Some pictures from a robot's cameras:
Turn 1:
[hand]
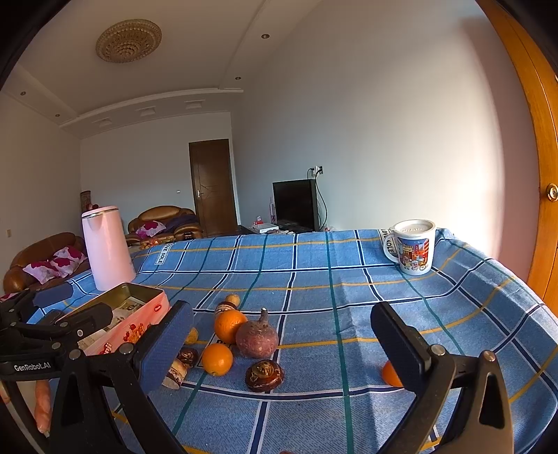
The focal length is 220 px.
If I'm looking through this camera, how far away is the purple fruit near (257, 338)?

The distance from the camera to the purple fruit near (257, 338) is 0.2 meters.

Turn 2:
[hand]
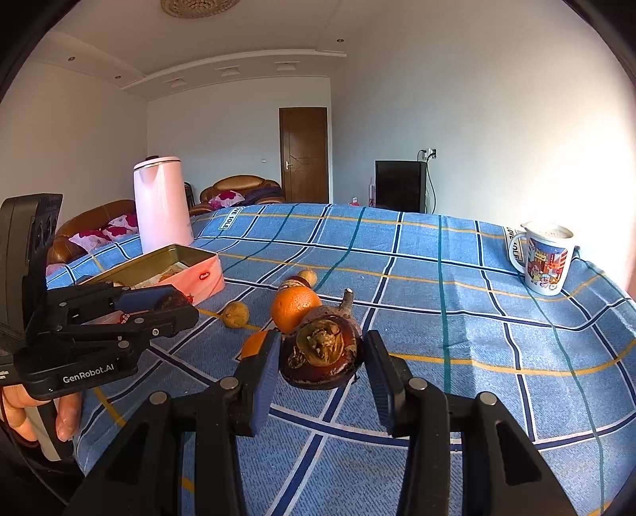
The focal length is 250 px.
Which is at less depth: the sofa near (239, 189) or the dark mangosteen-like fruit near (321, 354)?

Looking at the sofa near (239, 189) and the dark mangosteen-like fruit near (321, 354), what sits nearer the lens is the dark mangosteen-like fruit.

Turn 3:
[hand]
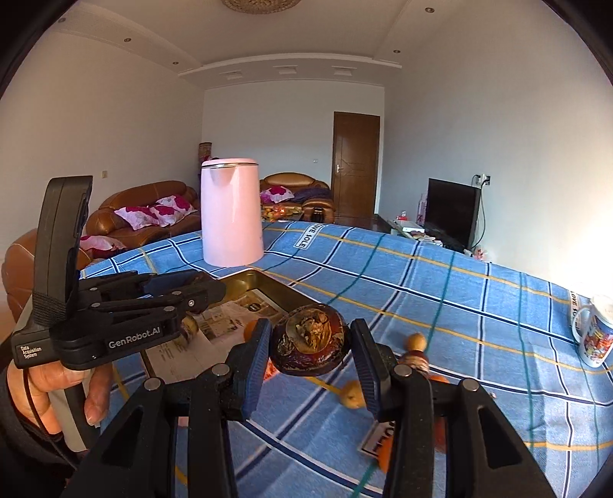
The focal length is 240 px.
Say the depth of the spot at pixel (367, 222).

Looking through the camera, the spot at pixel (367, 222) is about 4.3 meters away.

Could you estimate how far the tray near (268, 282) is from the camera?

The tray near (268, 282) sits 0.3 meters from the camera.

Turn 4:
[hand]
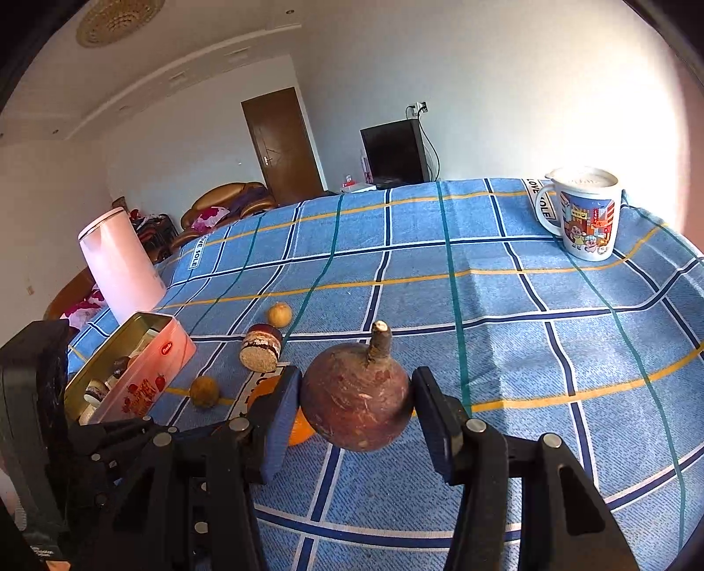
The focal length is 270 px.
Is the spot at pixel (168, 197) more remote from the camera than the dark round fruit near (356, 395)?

Yep

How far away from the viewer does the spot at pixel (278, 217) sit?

In camera coordinates, the spot at pixel (278, 217) has a depth of 0.4 meters.

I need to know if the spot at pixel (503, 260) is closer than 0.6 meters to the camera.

Yep

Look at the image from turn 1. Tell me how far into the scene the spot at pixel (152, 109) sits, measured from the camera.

From where the picture was taken, the spot at pixel (152, 109) is about 3.0 meters away.

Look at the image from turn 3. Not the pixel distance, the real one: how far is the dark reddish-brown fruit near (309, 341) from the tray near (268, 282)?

In the real scene, the dark reddish-brown fruit near (309, 341) and the tray near (268, 282) are separated by 0.2 meters, point to point.

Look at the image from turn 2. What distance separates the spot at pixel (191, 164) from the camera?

Measured from the camera, the spot at pixel (191, 164) is 3.6 meters away.

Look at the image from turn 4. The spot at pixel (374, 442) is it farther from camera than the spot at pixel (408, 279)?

Nope

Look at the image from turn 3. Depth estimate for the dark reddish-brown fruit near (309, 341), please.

The dark reddish-brown fruit near (309, 341) sits 0.1 meters from the camera.

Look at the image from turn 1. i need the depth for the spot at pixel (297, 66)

From the lens, the spot at pixel (297, 66) is about 1.6 meters away.

